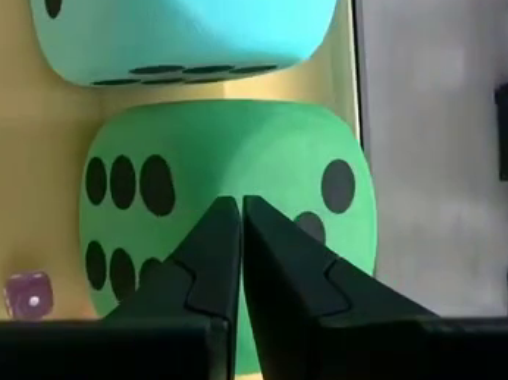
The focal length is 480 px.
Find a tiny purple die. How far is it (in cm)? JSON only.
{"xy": [27, 289], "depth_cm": 16.9}
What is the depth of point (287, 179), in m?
0.134
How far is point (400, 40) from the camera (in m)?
1.855
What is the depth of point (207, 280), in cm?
6.8
